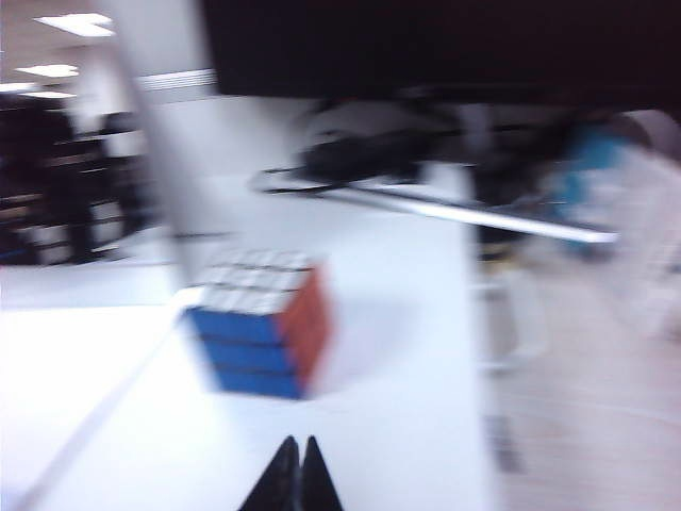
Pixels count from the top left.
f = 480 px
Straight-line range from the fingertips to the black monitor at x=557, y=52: 35.1 cm.
